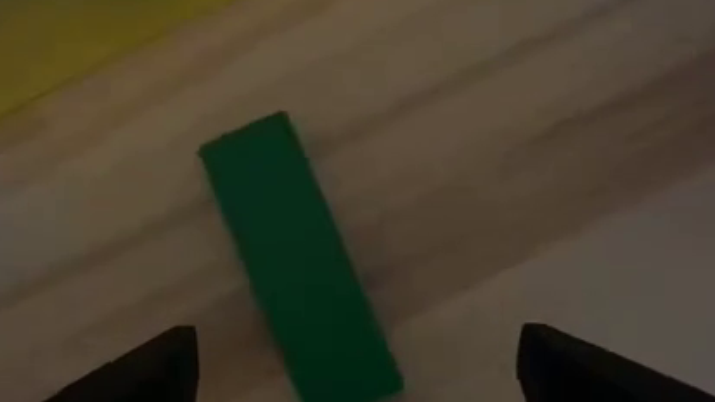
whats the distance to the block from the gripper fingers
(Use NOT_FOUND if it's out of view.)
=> approx 4.0 cm
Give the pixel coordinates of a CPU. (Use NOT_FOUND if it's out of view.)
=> NOT_FOUND
